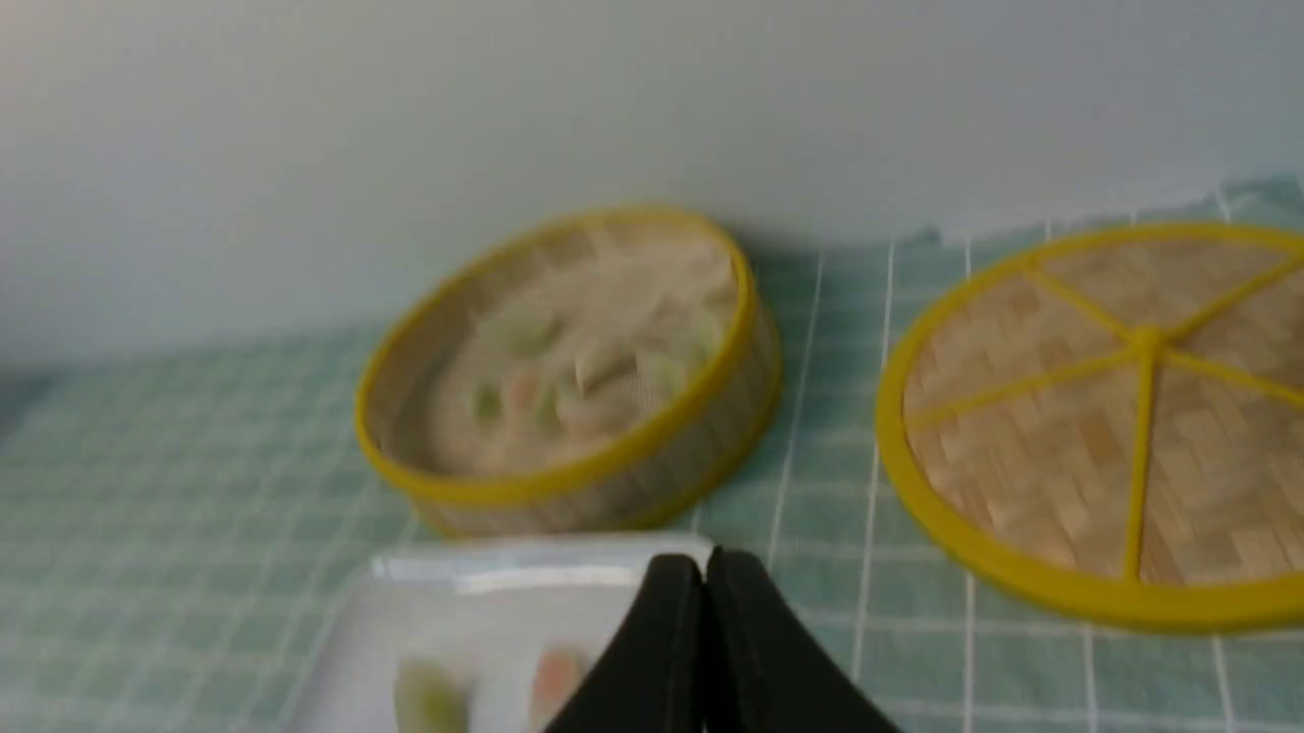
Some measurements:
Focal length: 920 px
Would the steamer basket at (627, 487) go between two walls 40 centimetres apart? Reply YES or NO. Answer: YES
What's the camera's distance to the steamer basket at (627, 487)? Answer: Around 47.9 centimetres
